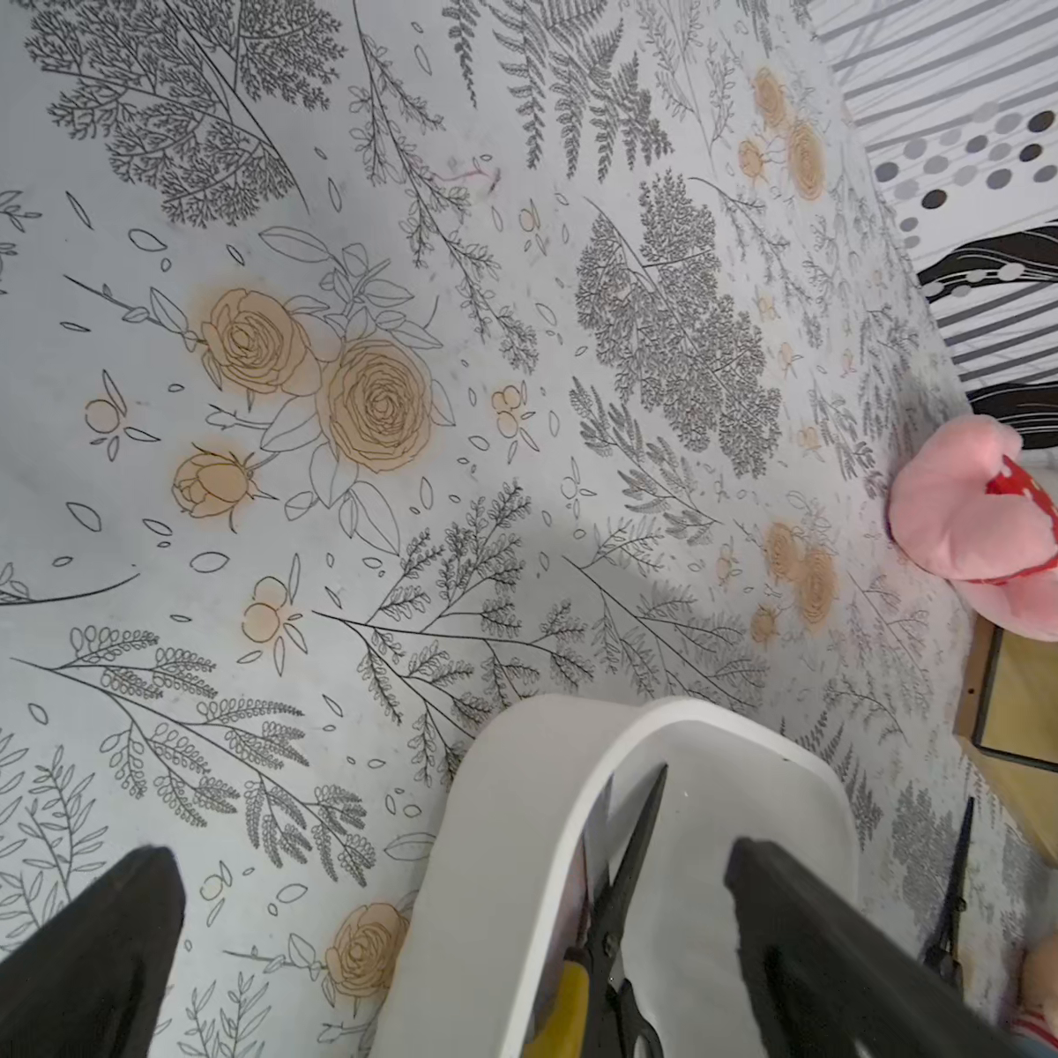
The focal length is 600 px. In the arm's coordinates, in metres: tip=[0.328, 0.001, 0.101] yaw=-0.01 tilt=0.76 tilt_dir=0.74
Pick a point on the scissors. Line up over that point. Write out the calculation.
Scissors: at (593, 1026)
Where the gripper would land: (265, 729)
Error right in the picture ≈ 0.099 m
Error up in the picture ≈ -0.100 m
Picture right, in the arm's axes = (cos(yaw), sin(yaw)) = (cos(-0.01), sin(-0.01)) = (1.000, -0.010)
Picture up, in the arm's axes = (-sin(yaw), cos(yaw)) = (0.010, 1.000)
Move = error right * picture right + error up * picture up = 0.099 * (1.000, -0.010) + (-0.100) * (0.010, 1.000) = (0.098, -0.101) m
Goal = tip + move = (0.328, 0.001) + (0.098, -0.101) = (0.426, -0.100) m
Distance to move = sqrt(0.098^2 + (-0.101)^2) = 0.141 m
Lined up to begin with (within 0.02 m)? 0.141 >= 0.02, so no
